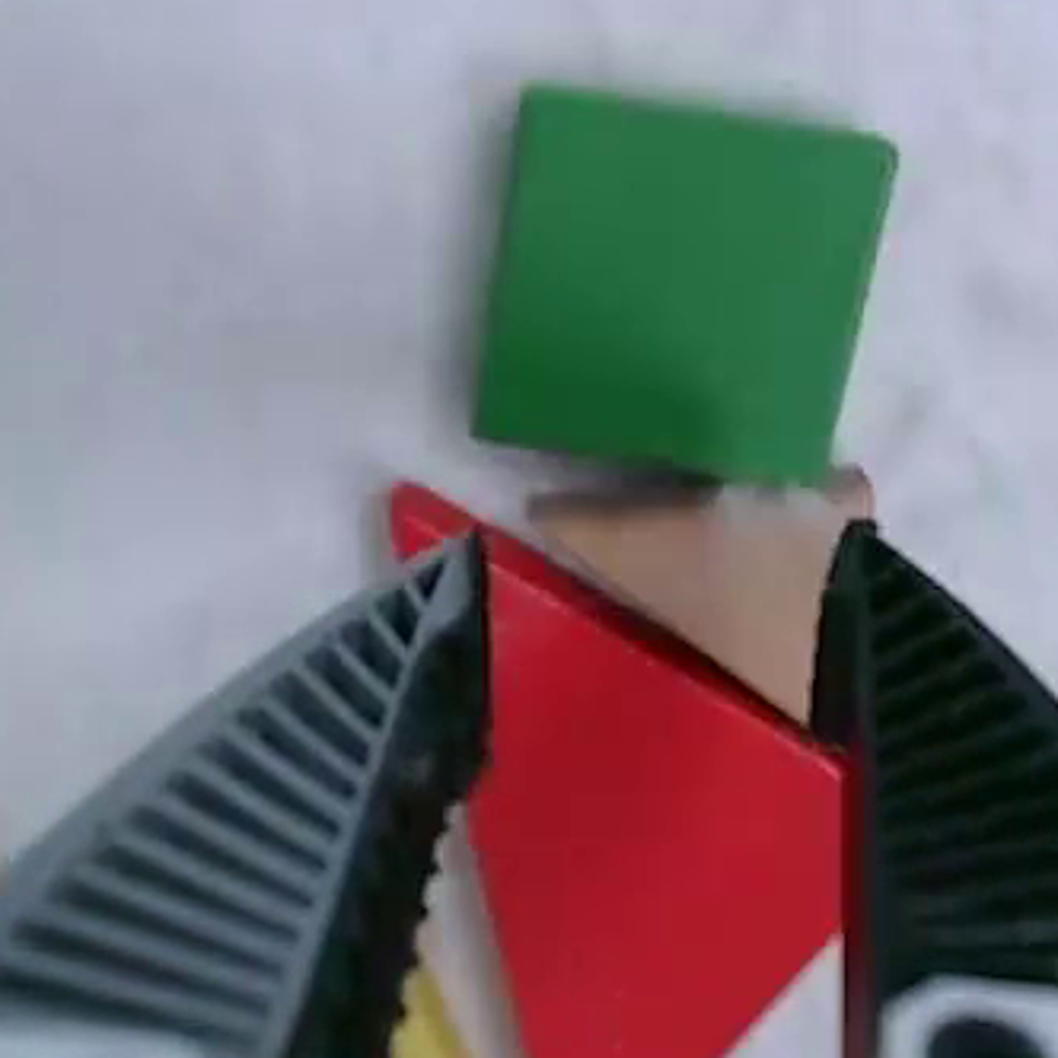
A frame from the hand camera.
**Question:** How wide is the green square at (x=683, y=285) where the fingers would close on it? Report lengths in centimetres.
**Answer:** 3.5 centimetres

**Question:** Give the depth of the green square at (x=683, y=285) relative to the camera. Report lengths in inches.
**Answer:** 5.3 inches

